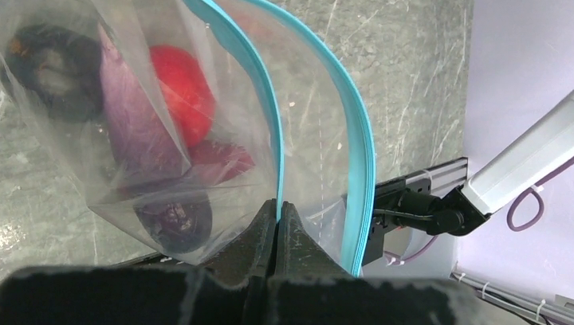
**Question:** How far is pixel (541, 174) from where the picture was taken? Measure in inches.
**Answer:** Approximately 16.2in

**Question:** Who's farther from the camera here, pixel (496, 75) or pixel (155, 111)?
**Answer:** Pixel (496, 75)

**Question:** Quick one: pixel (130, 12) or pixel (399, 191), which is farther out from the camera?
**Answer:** Pixel (399, 191)

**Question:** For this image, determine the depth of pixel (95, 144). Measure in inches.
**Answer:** Approximately 11.0in

